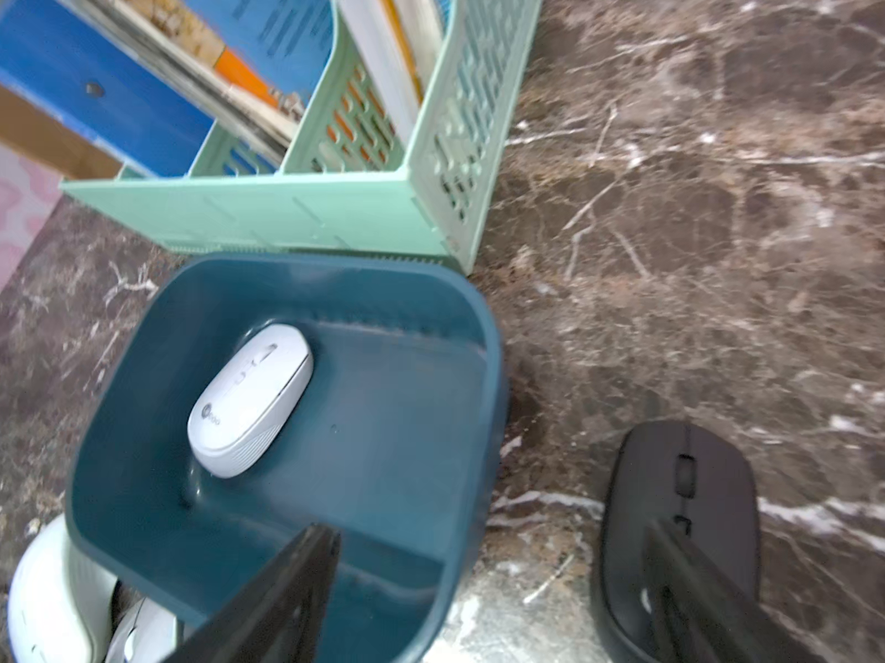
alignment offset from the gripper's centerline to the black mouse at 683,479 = Right: 3.3 inches and down: 1.3 inches.
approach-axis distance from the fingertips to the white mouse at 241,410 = 4.9 inches.
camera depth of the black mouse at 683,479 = 6.1 inches.
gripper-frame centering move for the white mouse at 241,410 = Left: 6.1 inches and down: 2.3 inches.
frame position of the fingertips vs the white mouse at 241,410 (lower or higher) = Lower.
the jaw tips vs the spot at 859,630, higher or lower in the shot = Higher.
